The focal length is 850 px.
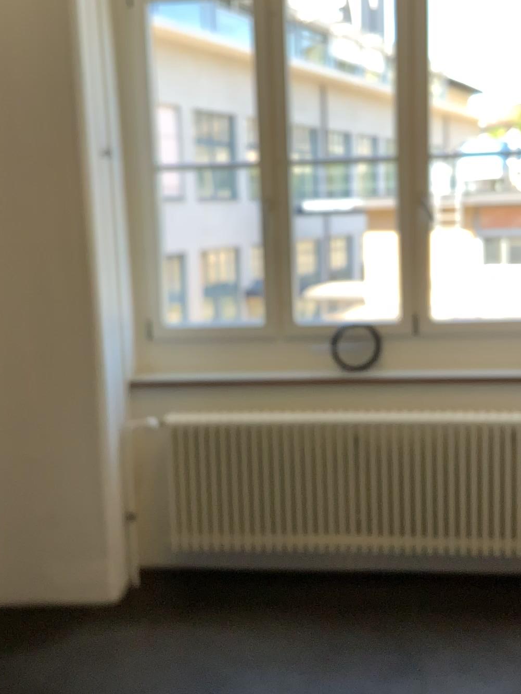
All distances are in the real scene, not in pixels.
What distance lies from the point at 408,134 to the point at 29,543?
7.80 feet

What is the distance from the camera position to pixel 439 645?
314 cm

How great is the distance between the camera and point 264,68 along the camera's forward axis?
3684 mm

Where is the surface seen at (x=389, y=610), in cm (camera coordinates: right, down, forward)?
(51, 105, 342)

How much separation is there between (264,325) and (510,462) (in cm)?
124

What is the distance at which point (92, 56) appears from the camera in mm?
3475

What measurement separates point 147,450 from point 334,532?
34.9 inches

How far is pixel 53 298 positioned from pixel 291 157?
1.21 metres

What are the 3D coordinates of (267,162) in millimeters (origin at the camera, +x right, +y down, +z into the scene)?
(34, -829, 3762)

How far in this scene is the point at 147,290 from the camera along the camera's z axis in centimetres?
393

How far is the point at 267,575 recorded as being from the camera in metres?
3.80

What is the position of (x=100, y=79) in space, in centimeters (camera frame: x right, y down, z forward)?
(-70, -116, 365)

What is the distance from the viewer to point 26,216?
3.42 metres

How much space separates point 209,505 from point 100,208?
1.37m

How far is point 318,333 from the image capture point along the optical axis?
390cm

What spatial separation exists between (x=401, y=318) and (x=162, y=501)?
1.34 m

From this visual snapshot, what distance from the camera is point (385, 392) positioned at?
3.73m

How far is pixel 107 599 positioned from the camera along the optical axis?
3637 mm
